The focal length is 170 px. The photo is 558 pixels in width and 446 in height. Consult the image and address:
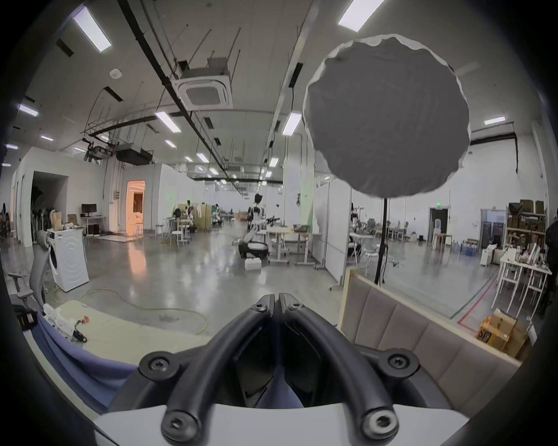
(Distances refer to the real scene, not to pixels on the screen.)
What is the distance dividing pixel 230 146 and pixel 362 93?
27.341ft

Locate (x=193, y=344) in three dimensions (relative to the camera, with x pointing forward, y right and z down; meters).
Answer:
(0.617, -0.428, 0.608)

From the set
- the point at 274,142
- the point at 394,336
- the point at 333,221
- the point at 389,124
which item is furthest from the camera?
the point at 274,142

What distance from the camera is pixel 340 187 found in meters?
2.65

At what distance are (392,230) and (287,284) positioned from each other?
323.83 inches

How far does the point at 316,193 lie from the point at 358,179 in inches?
127.98

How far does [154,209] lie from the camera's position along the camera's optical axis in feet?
17.88

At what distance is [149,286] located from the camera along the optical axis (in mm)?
1877

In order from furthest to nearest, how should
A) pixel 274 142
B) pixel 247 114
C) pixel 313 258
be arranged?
pixel 274 142, pixel 247 114, pixel 313 258

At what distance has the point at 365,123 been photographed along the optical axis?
1.883 ft

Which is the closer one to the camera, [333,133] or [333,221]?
[333,133]

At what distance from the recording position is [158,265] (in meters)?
2.77

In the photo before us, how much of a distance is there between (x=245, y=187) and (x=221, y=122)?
10.392ft

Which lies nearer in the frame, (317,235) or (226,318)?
(226,318)

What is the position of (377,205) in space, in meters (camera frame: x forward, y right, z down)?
(8.634, 5.726, -1.017)

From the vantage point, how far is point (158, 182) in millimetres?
5381

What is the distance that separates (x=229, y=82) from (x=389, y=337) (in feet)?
11.25

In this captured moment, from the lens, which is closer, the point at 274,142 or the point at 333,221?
the point at 333,221

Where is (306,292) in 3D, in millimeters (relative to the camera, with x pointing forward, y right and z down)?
(2260, 405, 1016)

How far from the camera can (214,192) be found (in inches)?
277.46

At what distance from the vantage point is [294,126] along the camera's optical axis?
3.82m

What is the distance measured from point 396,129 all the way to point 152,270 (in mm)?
3697

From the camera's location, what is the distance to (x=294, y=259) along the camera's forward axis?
13.031 feet
